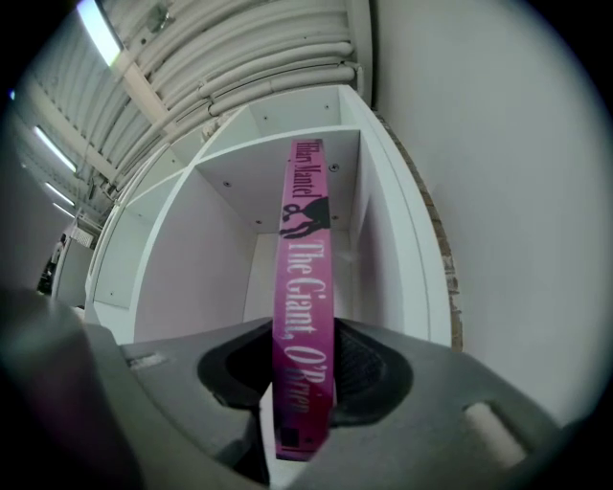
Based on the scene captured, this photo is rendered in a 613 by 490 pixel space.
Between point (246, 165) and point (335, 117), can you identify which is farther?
point (335, 117)

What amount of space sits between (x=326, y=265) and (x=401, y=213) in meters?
0.070

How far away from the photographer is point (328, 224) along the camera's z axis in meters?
0.104

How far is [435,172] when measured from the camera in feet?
1.314

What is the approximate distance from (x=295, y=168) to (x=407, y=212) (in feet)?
0.327

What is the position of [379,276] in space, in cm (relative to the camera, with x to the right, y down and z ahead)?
(6.8, 3.1, 12.6)

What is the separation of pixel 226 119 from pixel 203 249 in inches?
15.25

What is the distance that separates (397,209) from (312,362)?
12.2 cm

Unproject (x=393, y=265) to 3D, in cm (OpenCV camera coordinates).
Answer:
(6.3, 1.7, 9.6)

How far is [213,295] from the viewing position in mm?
235

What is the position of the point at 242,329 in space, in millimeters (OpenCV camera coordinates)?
(-39, 53, 76)

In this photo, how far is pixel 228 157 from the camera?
7.63 inches

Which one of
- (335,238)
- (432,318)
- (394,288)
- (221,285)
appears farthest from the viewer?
(335,238)

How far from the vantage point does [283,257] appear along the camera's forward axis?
98 mm

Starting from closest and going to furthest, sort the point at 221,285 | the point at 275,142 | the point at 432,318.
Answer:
the point at 432,318 < the point at 275,142 < the point at 221,285

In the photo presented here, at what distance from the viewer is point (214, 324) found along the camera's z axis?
0.738 ft

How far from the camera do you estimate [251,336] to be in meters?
0.071

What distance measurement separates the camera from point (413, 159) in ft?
1.739

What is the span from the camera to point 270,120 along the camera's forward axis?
0.377 metres

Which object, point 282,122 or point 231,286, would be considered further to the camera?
point 282,122

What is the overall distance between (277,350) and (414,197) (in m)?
0.151

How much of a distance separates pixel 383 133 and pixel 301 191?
0.140m

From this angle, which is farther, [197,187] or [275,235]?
[275,235]
